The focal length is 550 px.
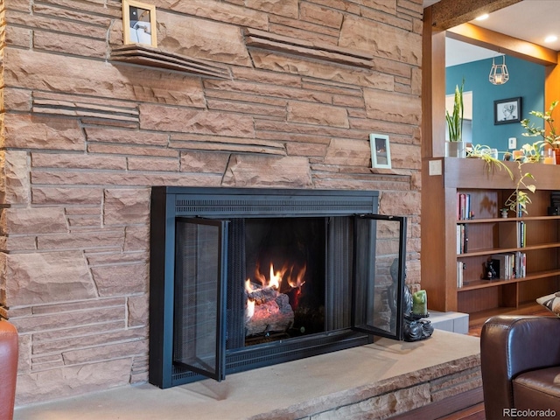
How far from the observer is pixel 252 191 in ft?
8.07

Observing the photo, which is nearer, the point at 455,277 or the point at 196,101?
the point at 196,101

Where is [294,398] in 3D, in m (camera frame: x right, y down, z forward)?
(0.06, 0.73, 2.12)

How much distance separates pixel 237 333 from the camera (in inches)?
98.8

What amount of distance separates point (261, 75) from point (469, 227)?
3089mm

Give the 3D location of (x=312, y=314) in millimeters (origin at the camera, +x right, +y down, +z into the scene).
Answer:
(173, 551, 2877)

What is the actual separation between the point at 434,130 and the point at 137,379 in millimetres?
3121

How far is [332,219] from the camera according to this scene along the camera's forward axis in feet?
9.48

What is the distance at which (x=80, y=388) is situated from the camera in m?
2.11

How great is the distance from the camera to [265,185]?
104 inches

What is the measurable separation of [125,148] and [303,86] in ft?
3.32

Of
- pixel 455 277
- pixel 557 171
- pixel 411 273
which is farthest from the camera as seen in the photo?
pixel 557 171

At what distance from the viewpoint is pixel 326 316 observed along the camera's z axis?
9.42 feet

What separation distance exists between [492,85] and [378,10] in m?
4.31

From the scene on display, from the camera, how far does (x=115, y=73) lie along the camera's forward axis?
2.17 m

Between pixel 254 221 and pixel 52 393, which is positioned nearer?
pixel 52 393

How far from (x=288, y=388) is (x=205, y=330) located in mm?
418

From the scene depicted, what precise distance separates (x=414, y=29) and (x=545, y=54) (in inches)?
127

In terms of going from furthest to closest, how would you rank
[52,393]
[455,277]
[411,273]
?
1. [455,277]
2. [411,273]
3. [52,393]

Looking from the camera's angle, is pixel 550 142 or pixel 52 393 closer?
pixel 52 393

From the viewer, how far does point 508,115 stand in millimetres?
6641

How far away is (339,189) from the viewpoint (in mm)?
2918

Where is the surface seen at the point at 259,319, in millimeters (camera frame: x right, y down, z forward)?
(-100, 536, 2668)
